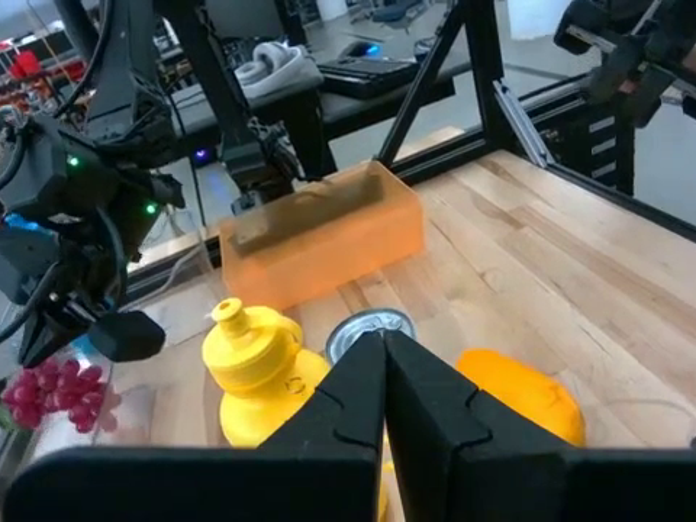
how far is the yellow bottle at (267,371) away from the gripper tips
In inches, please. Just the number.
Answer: 5.8
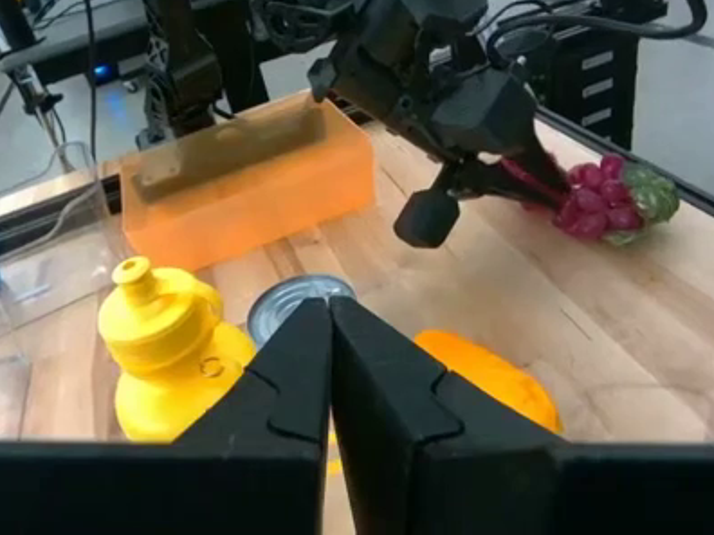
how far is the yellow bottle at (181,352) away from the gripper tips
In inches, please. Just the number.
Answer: 5.9
